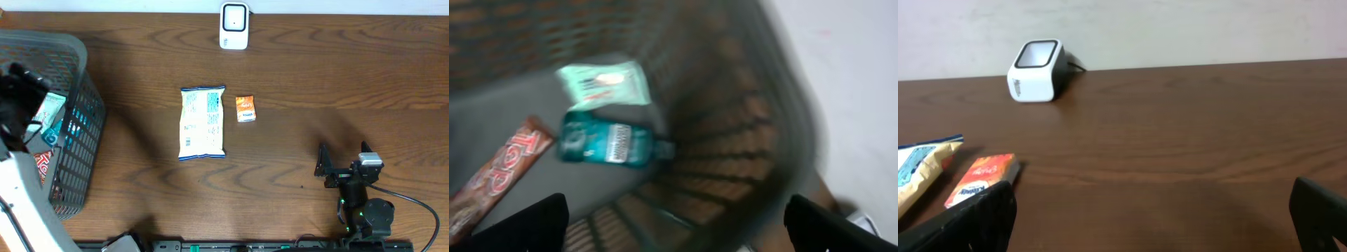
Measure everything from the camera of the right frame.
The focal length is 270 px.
With respect to the fingers, the snack bag at <911, 170> is located on the left.
The left/right gap between the gripper fingers and the scanner at <1034, 70> measures 21 centimetres left.
The fingertips would come level with the snack bag at <911, 170> after a forward move of 18 centimetres.
Depth-wise, along the approach, the scanner at <1034, 70> lies in front of the fingers by 39 centimetres.
